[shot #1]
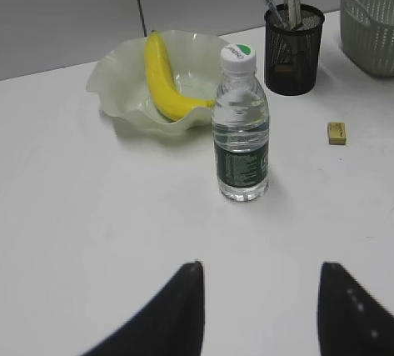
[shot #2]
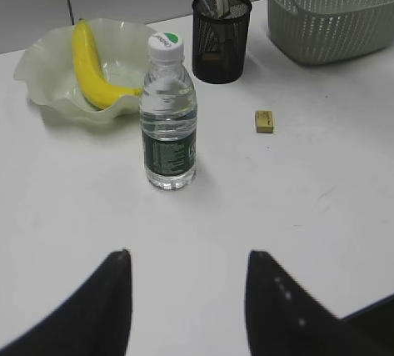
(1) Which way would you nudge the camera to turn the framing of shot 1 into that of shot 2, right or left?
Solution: Right
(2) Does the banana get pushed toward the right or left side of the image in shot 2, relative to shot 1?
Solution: Left
